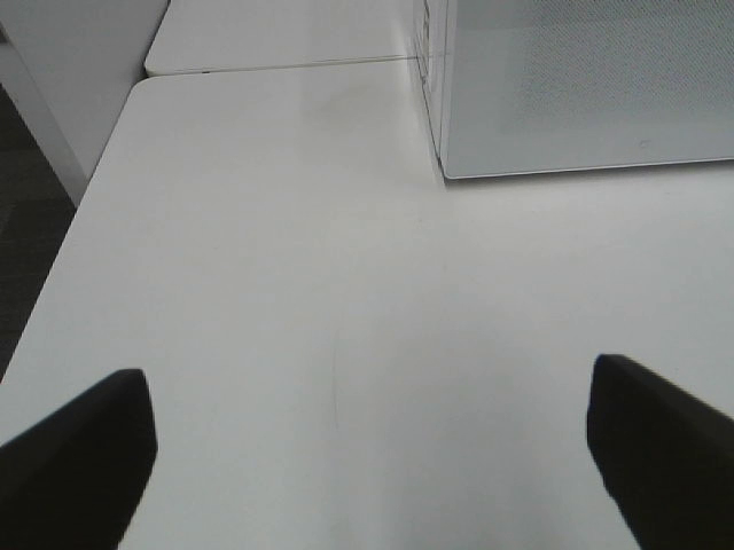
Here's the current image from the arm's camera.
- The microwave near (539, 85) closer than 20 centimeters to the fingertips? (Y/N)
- N
